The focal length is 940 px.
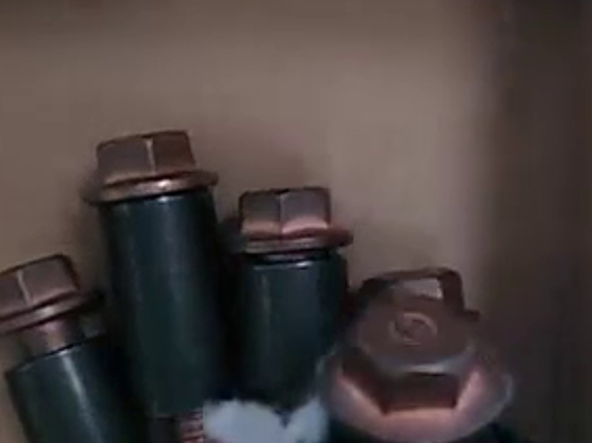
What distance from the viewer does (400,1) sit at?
157 mm

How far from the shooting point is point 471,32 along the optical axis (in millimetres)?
156

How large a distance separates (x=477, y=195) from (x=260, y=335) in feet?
0.14

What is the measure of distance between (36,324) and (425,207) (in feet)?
0.21

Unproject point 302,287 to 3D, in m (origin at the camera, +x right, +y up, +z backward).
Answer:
(0.001, -0.010, -0.142)

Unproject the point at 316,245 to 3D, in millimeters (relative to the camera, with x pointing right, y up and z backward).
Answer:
(3, -4, -143)

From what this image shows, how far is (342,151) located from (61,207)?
4.8 centimetres

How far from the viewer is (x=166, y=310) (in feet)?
0.48

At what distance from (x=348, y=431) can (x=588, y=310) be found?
5.0 cm

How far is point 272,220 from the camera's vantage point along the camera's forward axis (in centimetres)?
14.3

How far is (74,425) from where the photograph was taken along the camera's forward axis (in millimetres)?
148

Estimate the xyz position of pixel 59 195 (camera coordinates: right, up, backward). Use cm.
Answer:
(-3.9, 0.4, -16.6)

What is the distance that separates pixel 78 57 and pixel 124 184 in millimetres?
30

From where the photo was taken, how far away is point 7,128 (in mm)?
167

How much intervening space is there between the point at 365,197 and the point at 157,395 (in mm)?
46

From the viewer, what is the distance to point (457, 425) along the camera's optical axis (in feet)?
0.36

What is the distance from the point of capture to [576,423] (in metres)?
0.14

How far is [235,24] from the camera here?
161 mm
